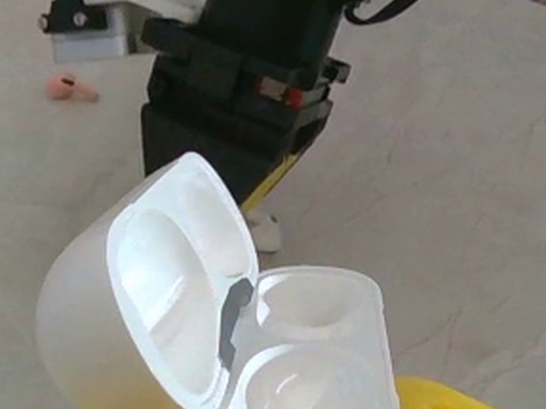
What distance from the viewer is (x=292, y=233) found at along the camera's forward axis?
40.2cm

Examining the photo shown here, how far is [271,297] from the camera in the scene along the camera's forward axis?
0.354 feet

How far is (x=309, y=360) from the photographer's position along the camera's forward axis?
85 mm

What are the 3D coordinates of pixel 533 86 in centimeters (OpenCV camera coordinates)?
(19.5, -8.8, 54.7)

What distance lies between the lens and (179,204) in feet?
0.325

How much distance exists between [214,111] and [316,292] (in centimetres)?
19.4

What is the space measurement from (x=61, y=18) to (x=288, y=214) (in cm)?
16.2

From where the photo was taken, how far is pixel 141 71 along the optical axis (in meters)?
0.511

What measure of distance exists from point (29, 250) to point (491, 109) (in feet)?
1.054

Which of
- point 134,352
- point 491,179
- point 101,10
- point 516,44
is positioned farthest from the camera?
point 516,44

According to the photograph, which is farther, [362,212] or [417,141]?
[417,141]

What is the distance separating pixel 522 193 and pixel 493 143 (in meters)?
0.050

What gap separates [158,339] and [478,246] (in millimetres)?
355

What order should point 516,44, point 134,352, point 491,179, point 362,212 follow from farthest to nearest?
1. point 516,44
2. point 491,179
3. point 362,212
4. point 134,352

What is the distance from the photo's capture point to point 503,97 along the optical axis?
53.0cm

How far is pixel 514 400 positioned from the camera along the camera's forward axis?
335mm

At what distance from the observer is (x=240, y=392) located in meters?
0.081

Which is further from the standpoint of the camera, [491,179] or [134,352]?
[491,179]

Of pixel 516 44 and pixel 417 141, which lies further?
pixel 516 44

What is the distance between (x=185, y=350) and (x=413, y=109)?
1.471 ft

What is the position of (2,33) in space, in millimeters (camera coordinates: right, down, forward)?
(-193, -123, 532)

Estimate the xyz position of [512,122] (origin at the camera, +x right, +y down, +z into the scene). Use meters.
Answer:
(0.165, -0.056, 0.507)

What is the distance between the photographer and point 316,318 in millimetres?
105
